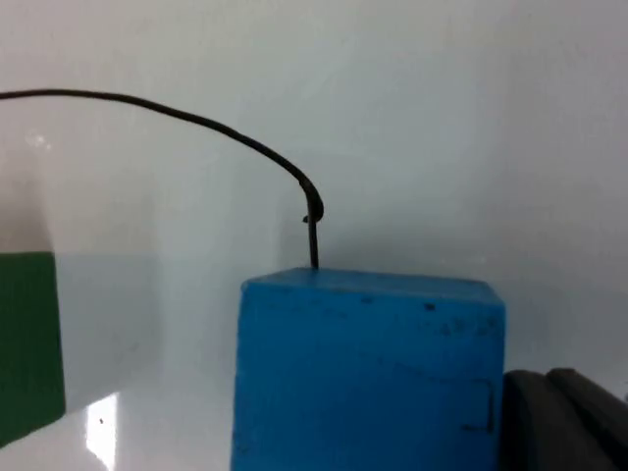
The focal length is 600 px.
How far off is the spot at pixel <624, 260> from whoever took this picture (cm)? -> The depth is 14.8 cm.
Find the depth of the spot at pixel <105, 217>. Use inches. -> Approximately 7.1 in.
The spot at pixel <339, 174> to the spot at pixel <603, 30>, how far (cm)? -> It's about 7.4 cm.
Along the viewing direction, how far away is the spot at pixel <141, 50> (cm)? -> The depth is 17.7 cm.
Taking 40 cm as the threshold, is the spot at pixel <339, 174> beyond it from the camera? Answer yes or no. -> No.
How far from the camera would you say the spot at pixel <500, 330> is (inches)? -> The spot at pixel <500, 330> sits about 4.0 in away.
